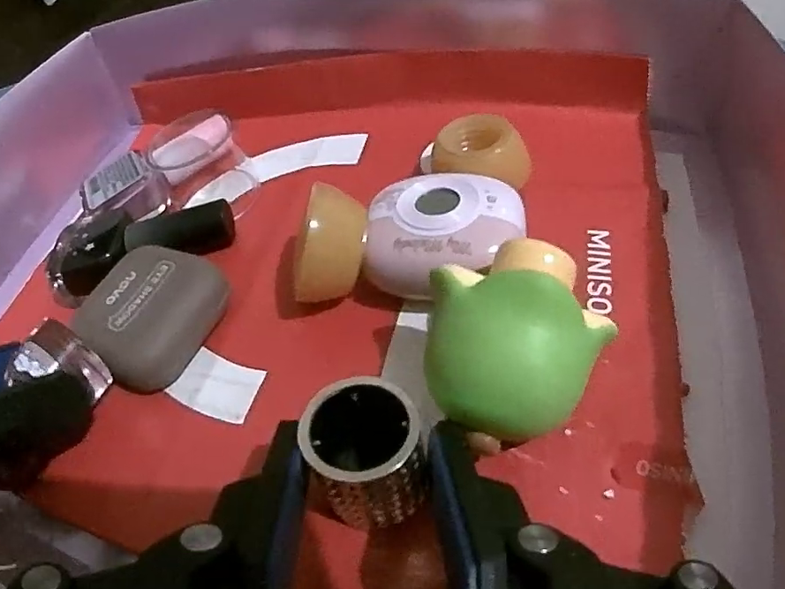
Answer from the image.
Q: Can you estimate how wide the green toy seen at (514,347) actually is in centimetres?
A: To grasp the green toy seen at (514,347), the gripper must open about 4.1 cm.
Q: How far from the camera would you say the green toy seen at (514,347) is in centimetres?
A: The green toy seen at (514,347) lies at roughly 11.0 cm from the camera.
